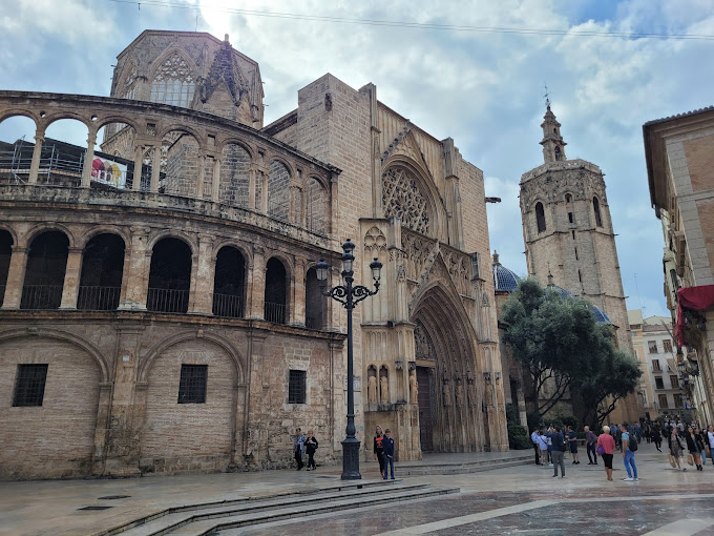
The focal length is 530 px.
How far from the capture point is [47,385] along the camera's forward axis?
46.4 feet

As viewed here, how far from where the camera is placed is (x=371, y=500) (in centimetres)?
1079

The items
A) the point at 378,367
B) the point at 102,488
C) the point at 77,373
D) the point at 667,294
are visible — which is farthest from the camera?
the point at 667,294

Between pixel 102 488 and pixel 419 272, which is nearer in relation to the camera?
pixel 102 488

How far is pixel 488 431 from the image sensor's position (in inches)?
987

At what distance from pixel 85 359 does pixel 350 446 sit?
7.78 meters

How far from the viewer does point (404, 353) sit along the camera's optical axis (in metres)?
20.2

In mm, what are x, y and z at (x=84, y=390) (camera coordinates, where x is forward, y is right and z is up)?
(14320, -7394, -3319)

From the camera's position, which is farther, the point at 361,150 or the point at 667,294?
the point at 667,294

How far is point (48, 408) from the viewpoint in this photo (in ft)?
45.9

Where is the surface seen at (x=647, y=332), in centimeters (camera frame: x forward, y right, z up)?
(7275, 4002, -890)

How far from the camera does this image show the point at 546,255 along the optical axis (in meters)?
58.8

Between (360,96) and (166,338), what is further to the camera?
(360,96)

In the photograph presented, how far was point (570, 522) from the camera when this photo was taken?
24.2ft

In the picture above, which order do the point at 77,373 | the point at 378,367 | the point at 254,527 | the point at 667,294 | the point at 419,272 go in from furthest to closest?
the point at 667,294 → the point at 419,272 → the point at 378,367 → the point at 77,373 → the point at 254,527

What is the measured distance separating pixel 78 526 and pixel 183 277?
476 inches

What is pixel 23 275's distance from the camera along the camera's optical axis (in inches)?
588

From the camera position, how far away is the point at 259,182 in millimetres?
21984

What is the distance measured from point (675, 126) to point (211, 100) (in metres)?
19.4

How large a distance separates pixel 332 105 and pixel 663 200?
13857 mm

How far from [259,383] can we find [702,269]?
1384cm

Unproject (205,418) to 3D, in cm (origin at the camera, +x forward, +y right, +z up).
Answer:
(1541, -443, -440)

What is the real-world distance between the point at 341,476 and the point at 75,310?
8.60m
